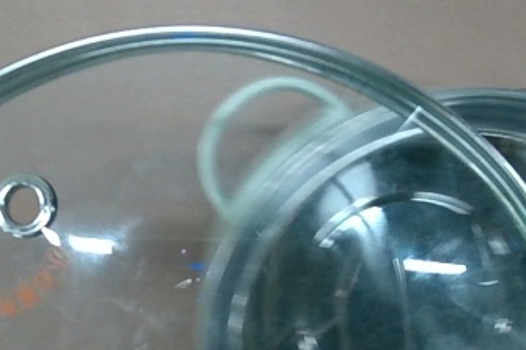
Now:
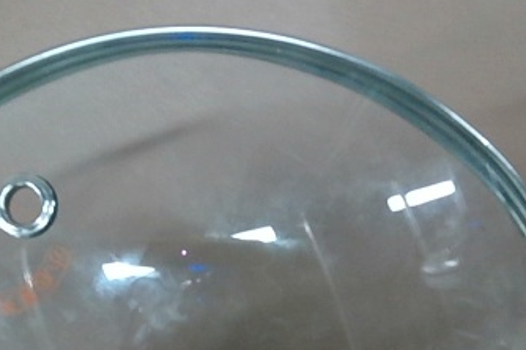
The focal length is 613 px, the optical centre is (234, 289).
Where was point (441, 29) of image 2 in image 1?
[15, 51]
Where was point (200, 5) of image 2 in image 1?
out of view
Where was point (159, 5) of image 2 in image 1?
out of view
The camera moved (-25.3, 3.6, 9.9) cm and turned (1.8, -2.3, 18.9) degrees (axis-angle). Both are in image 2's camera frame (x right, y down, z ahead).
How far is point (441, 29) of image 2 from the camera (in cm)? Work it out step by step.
Match in image 1: (15, 51)
Lens distortion: small
Corrected for the turn = (15, 51) rotated by (-1.8, 2.3, -18.9) degrees = (-16, 153)
Disparity in x = -16 - 441 = -457 px
Pixels from centre = -16 - 234 = -250 px
Depth = (focal length * move right - pixels from centre * move ahead) / disparity = (613 * (-25.3) - (-250) * 9.9) / (-457) = (-15508.9 - (-2475)) / (-457) = -13033.9 / (-457) = 28.5 cm
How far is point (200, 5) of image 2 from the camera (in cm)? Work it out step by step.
Match in image 1: out of view, so can't triangulate
Depth ≈ 27.3 cm
